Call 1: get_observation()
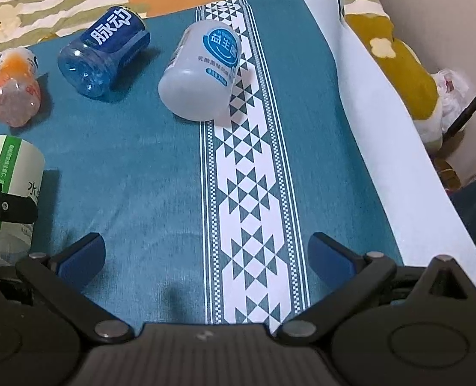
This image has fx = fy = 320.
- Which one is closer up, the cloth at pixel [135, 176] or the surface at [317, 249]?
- the surface at [317, 249]
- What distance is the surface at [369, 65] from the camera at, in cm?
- 22.3cm
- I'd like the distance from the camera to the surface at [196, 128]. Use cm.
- 27.1cm
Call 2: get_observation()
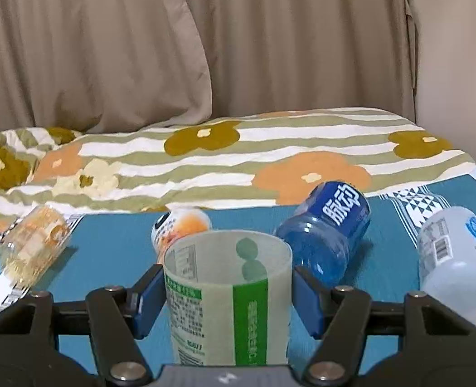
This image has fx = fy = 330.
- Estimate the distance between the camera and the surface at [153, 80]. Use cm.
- 132.8cm
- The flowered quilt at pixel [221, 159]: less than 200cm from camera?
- yes
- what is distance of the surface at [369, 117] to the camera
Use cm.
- 116.9cm
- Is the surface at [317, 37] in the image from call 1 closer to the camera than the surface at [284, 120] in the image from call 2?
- yes
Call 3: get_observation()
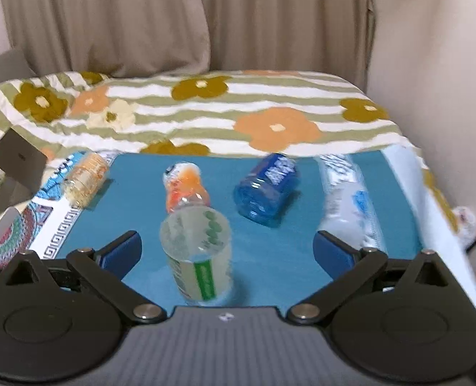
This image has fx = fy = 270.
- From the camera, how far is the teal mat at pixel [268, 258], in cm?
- 32.7cm
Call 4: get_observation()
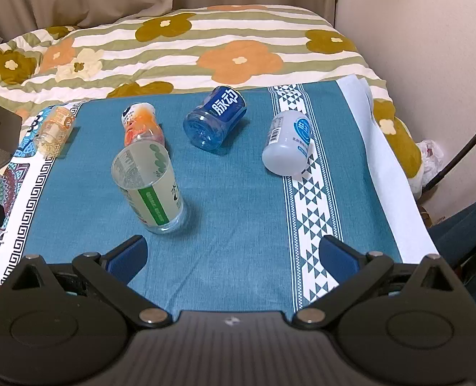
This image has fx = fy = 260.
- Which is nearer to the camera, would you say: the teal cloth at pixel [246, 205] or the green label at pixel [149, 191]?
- the green label
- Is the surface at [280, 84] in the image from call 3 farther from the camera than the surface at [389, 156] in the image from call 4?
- yes
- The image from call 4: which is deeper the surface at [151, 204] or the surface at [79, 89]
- the surface at [79, 89]
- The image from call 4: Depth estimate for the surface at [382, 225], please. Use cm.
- 31.6cm
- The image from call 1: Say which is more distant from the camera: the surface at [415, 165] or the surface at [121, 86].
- the surface at [121, 86]
